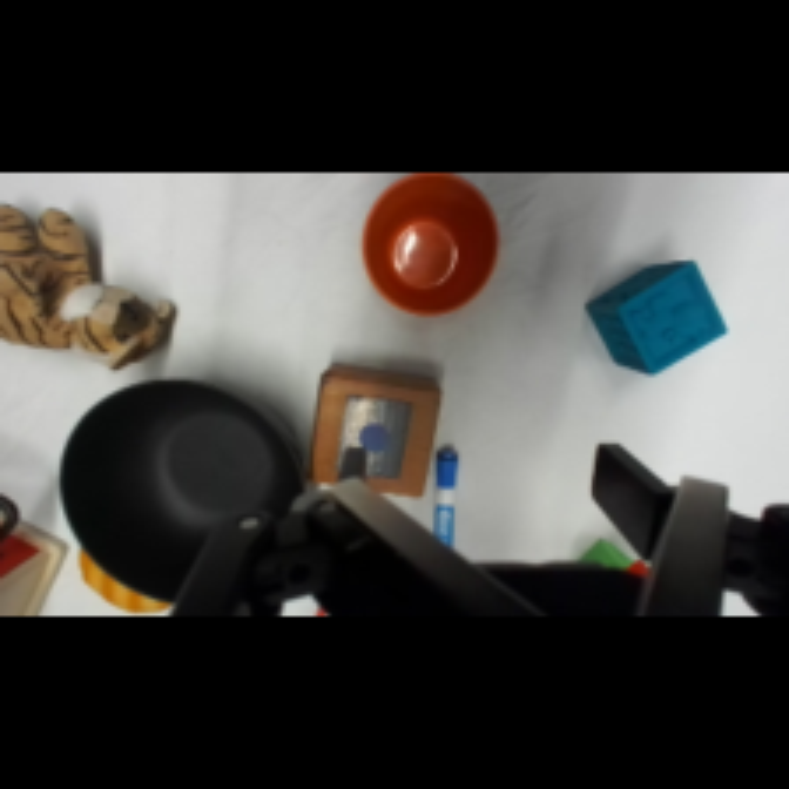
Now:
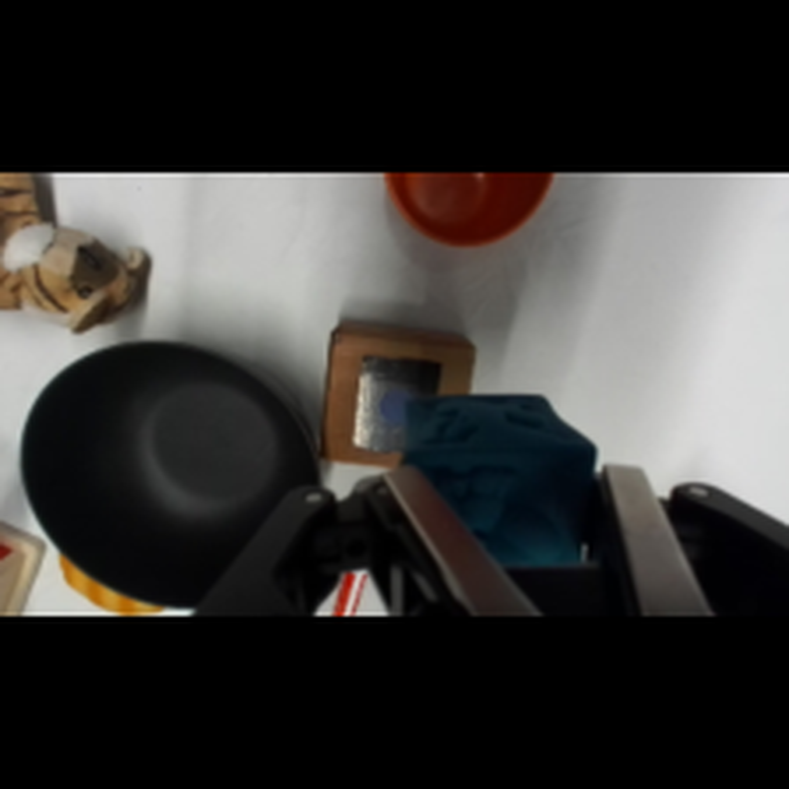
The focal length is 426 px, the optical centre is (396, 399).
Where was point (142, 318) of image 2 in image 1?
[166, 358]
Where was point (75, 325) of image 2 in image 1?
[113, 364]
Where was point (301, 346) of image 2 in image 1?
[297, 386]
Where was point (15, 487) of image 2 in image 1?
[48, 496]
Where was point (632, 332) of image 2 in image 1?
[579, 381]
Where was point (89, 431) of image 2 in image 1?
[116, 450]
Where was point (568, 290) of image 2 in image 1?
[524, 345]
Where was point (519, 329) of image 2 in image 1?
[482, 375]
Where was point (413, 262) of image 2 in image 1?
[393, 318]
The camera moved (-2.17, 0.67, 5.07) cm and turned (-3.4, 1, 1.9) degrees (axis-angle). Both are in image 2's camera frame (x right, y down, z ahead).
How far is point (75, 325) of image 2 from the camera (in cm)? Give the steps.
Same point in image 1: (113, 364)
Lens distortion: small
With the camera's turn undone = (113, 364) rotated by (3.4, -1, -1.9) degrees = (99, 348)
Disparity in x = 99 - 75 = 24 px
Pixels from centre = 99 - 396 = -297 px
Depth = (focal length · move right - pixels from centre · move ahead) / disparity = (426 · (-2.17) - (-297) · 5.07) / 24 = (-924.42 - (-1505.79)) / 24 = 581.37 / 24 = 24.2 cm
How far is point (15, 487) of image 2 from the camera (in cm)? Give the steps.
Same point in image 1: (48, 496)
Lens distortion: small
With the camera's turn undone = (48, 496) rotated by (3.4, -1, -1.9) degrees = (43, 483)
Disparity in x = 43 - 15 = 28 px
Pixels from centre = 43 - 396 = -353 px
Depth = (focal length · move right - pixels from centre · move ahead) / disparity = (426 · (-2.17) - (-353) · 5.07) / 28 = (-924.42 - (-1789.71)) / 28 = 865.29 / 28 = 30.9 cm
